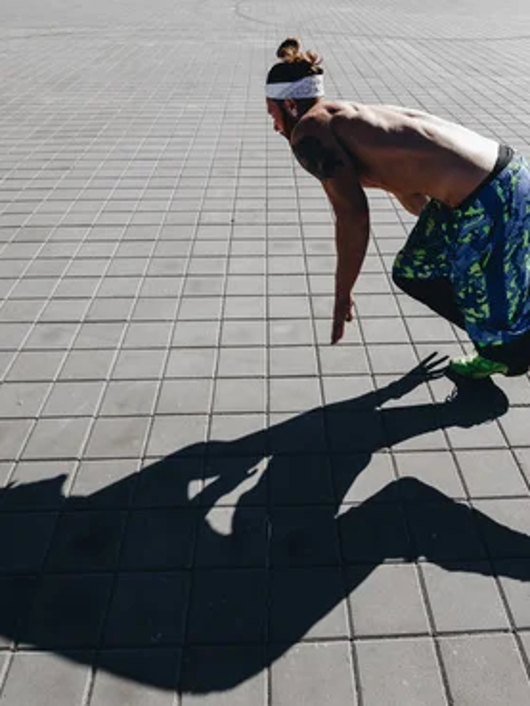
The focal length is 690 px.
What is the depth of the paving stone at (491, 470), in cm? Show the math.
Opposite edges: (455, 452), (528, 492)
True size ≈ 38.6 cm
Apparent size = √((528 - 455)² + (492 - 452)²) = 83 px
Distance = focal length · true size / apparent size = 690 · 38.6 / 83 = 320.9 cm
